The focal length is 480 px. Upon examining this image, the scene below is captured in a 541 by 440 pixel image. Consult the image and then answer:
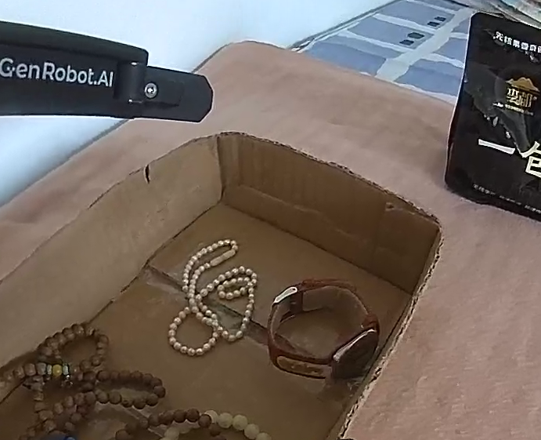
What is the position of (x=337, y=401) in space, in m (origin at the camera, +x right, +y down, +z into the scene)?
(0.036, 0.092, 0.235)

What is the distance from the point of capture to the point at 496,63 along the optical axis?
319mm

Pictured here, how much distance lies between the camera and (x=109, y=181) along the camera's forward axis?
0.389 metres

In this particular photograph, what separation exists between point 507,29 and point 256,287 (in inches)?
10.21

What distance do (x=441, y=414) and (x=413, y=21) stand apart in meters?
0.769

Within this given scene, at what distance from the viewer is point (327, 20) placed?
2.478 ft

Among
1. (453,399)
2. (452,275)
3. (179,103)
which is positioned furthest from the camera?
(452,275)

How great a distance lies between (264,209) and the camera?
334 mm

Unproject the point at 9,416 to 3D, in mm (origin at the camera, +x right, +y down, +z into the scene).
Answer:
(-140, 103, 216)

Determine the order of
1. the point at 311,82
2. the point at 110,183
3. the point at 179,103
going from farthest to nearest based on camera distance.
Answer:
the point at 311,82 → the point at 110,183 → the point at 179,103

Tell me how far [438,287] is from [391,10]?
2.393 feet

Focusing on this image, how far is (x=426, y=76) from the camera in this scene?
58.9 cm

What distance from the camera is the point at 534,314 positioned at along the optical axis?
0.937ft

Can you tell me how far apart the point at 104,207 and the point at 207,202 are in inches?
3.50

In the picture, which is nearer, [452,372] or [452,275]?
[452,372]

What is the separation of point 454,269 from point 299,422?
0.523 feet

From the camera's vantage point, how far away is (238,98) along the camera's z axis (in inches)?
19.48

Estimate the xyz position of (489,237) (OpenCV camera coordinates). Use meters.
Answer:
(0.168, 0.006, 0.342)

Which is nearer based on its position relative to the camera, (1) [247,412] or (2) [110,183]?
(1) [247,412]

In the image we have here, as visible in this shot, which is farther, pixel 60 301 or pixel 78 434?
pixel 60 301

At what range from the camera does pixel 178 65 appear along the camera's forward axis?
520 millimetres

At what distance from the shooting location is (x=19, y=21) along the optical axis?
34.2 cm

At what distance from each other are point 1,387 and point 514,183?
1.264ft
